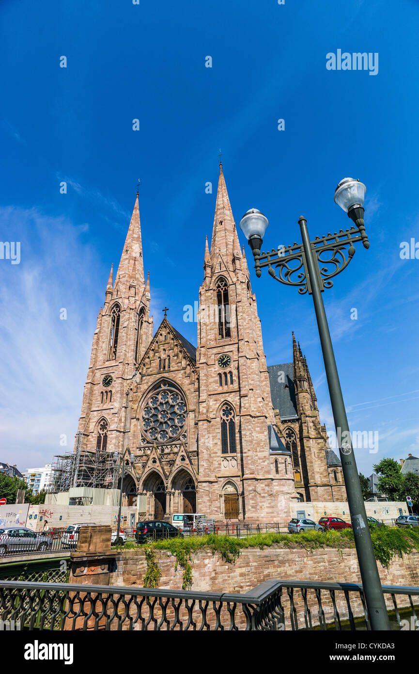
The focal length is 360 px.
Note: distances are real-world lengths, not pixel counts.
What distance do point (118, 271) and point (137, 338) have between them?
10.00 meters

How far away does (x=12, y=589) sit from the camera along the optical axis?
5164 millimetres

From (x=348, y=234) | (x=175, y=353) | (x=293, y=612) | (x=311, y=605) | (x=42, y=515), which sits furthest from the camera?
(x=175, y=353)

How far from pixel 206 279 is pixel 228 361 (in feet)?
34.4

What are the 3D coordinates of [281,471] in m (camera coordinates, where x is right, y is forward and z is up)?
(6.09, 30.14, -11.34)

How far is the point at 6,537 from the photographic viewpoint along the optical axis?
2180 cm

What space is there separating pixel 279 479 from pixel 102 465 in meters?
16.5

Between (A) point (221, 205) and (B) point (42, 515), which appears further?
(A) point (221, 205)

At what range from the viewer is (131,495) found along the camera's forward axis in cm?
3334

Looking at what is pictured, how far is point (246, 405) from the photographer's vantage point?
101 ft

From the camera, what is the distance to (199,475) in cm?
2942

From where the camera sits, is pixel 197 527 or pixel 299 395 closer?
pixel 197 527

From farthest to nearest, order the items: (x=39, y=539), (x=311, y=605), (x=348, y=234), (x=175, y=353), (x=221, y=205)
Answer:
(x=221, y=205) > (x=175, y=353) > (x=39, y=539) > (x=311, y=605) > (x=348, y=234)

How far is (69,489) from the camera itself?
3231cm

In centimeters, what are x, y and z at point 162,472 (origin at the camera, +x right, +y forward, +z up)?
(-414, 3150, -1189)

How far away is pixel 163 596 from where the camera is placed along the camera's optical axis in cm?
415

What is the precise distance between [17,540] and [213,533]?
12033 millimetres

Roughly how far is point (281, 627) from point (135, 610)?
42.0 feet

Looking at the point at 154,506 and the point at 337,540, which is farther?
the point at 154,506

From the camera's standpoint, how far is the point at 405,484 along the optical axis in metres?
52.0

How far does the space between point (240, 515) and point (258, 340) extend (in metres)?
16.7

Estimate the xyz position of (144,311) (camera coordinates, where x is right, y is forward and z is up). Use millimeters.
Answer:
(-8217, 44906, 3256)

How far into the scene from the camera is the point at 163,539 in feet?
57.7
